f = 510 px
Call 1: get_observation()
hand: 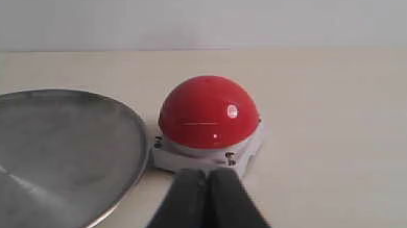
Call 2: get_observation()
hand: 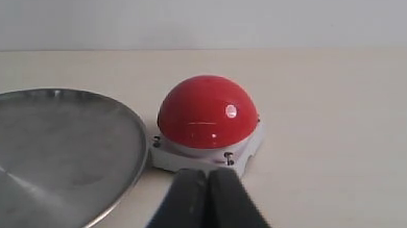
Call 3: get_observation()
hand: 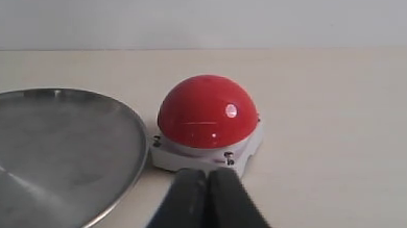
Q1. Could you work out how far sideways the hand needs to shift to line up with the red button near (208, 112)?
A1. The sideways correction needed to align the end effector with the red button near (208, 112) is 8 millimeters to the right.

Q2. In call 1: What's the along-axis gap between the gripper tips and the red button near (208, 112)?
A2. Depth-wise, along the approach, the red button near (208, 112) lies in front of the fingers by 307 millimeters.

